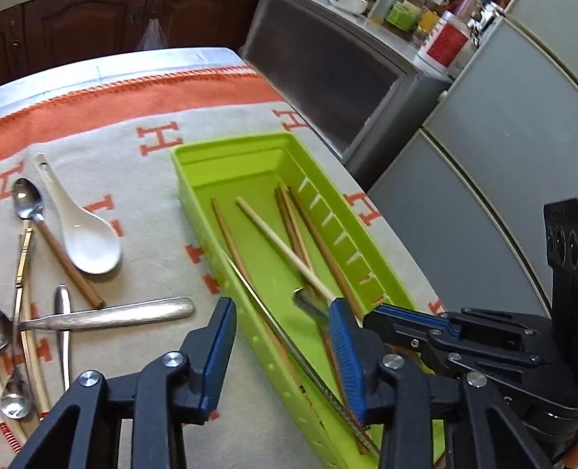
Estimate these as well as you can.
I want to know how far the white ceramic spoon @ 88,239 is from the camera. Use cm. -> 17.7 centimeters
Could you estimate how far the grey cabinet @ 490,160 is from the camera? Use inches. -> 17.8 inches
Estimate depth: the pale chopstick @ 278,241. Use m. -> 0.237 meters
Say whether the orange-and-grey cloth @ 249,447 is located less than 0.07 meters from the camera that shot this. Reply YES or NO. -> NO
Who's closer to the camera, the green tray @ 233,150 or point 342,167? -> The green tray @ 233,150
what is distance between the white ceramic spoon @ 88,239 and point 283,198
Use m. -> 0.173 meters
